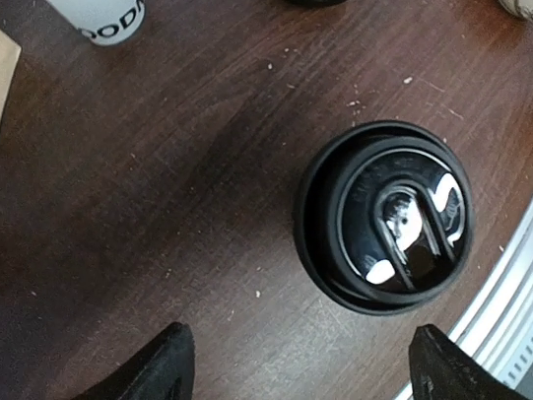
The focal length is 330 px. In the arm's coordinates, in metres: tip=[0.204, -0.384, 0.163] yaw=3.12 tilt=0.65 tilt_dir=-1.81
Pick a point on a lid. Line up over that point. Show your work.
Lid: pixel (384, 218)
Where the gripper would land: (271, 285)
Error right in the picture ≈ 0.036 m
Error up in the picture ≈ 0.042 m
Picture right, in the arm's axes = (cos(yaw), sin(yaw)) = (cos(3.12), sin(3.12)) = (-1.000, 0.022)
Picture up, in the arm's axes = (-sin(yaw), cos(yaw)) = (-0.022, -1.000)
Move = error right × picture right + error up × picture up = 0.036 × (-1.000, 0.022) + 0.042 × (-0.022, -1.000) = (-0.037, -0.041) m
New position = tip + move = (0.204, -0.384) + (-0.037, -0.041) = (0.167, -0.425) m
Distance to move = √((-0.037)² + (-0.041)²) = 0.055 m
Lined up already (within 0.02 m)? 0.055 ≥ 0.02, so no
